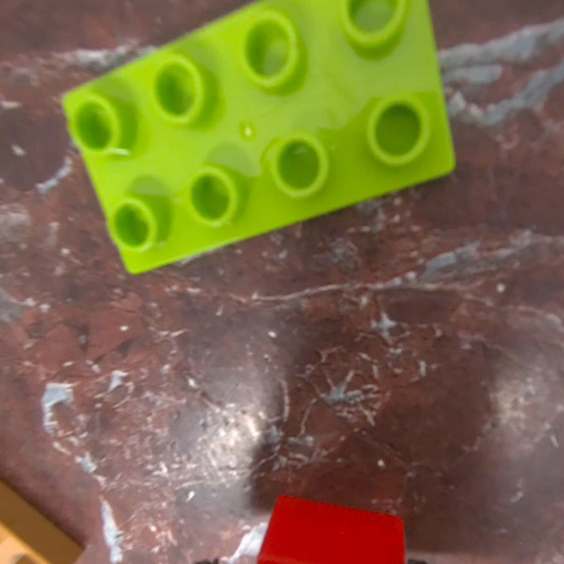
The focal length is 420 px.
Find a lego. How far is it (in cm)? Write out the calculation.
Position in the image: (283, 115)
Edge pixels: (88, 169), (436, 56)
Apparent span = sqrt((436 - 88)**2 + (169 - 56)**2) = 366 px
True span ~ 6.3 cm
Distance = focal length * true span / apparent span = 420 * 6.3 / 366 = 7.2 cm
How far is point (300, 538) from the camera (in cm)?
9.5
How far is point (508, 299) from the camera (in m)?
0.083
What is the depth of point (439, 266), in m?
0.083
